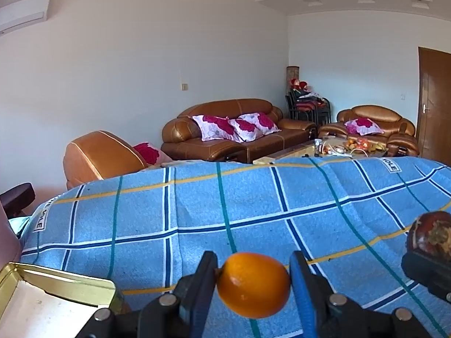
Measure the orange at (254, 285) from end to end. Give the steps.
Actual span ≈ 3.6 cm
Edge pixels: (218, 276), (289, 295)
Span in pixels = √((289 - 218)² + (295 - 276)²) = 73 px
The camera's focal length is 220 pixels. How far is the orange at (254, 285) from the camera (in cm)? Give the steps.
Depth = focal length × actual span / span in pixels = 220 × 3.6 / 73 = 10.8 cm
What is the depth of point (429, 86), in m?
2.563
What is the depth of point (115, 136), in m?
1.099
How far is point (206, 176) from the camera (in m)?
0.311
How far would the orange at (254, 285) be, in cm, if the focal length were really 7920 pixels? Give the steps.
Depth = focal length × actual span / span in pixels = 7920 × 3.6 / 73 = 390.6 cm
